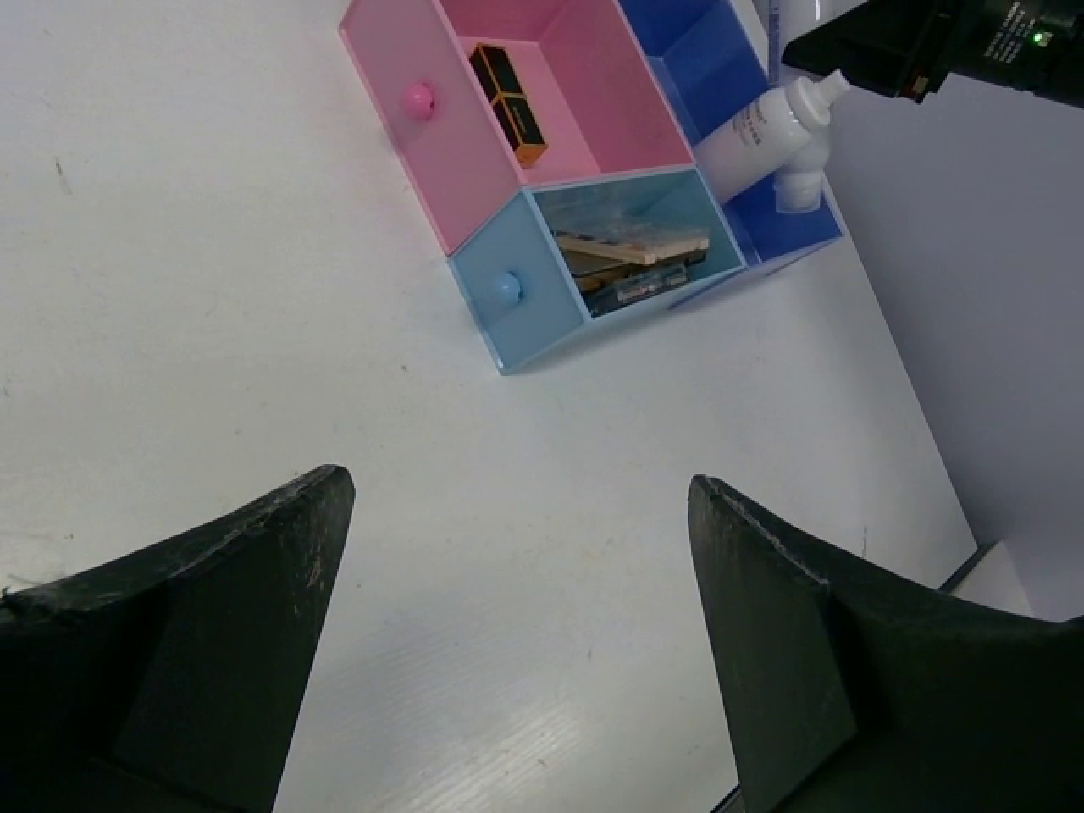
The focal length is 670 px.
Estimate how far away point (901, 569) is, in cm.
58.5
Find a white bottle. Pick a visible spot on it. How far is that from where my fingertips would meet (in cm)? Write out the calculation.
Where the fingertips would meet: pixel (514, 487), depth ≈ 14.9 cm
White bottle: pixel (776, 126), depth ≈ 41.0 cm
Ahead = object depth − fingertip depth = 41.0 − 14.9 = 26.1 cm
Right of the fingertips ≈ 15.2 cm
Down from the fingertips ≈ -19.5 cm
Straight-line distance = √(ahead² + right² + down²) = √(26.1² + 15.2² + (-19.5)²) = 36.0 cm
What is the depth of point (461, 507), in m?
0.333
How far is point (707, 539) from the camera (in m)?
0.131
